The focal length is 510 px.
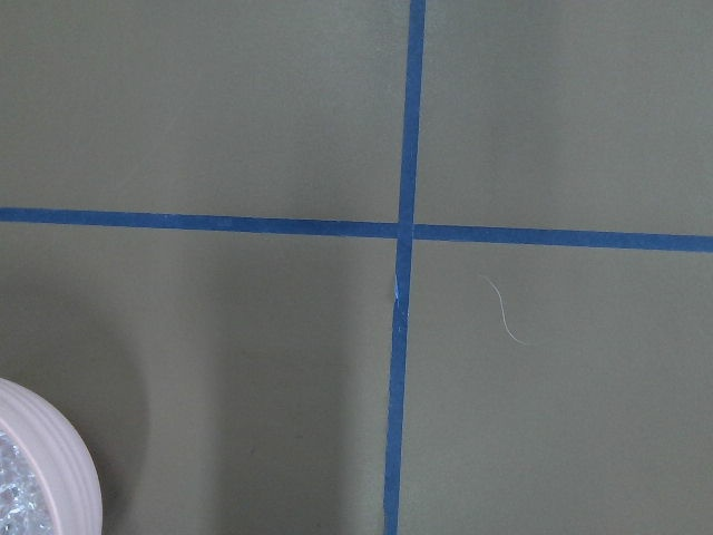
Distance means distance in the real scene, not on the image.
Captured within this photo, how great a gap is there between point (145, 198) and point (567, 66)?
0.957ft

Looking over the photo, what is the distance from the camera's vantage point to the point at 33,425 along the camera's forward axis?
0.270 metres

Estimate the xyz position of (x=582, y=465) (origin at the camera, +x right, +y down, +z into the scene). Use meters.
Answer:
(0.143, 0.127, 0.327)

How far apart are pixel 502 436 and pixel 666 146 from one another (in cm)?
21.1

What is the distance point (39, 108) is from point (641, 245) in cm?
41.4

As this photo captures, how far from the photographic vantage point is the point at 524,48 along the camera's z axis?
1.086ft

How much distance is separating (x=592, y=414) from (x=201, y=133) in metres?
0.315

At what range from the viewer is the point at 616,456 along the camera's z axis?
32.6cm

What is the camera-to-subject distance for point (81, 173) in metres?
0.355

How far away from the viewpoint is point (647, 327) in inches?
12.78

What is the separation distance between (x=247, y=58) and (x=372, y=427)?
0.851ft

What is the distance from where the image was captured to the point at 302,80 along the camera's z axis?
0.343 m

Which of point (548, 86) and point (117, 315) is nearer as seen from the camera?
point (548, 86)

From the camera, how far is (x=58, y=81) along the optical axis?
358 mm

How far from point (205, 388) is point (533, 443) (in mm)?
218

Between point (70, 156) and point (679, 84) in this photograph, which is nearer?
point (679, 84)

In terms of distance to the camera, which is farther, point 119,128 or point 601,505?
point 119,128

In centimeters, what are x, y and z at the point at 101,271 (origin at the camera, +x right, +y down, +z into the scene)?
(-17.6, 0.4, 35.4)

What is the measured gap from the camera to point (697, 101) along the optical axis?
1.056 ft

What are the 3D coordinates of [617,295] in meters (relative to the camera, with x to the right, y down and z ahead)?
(0.165, 0.019, 0.326)

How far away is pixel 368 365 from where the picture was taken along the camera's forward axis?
338 mm
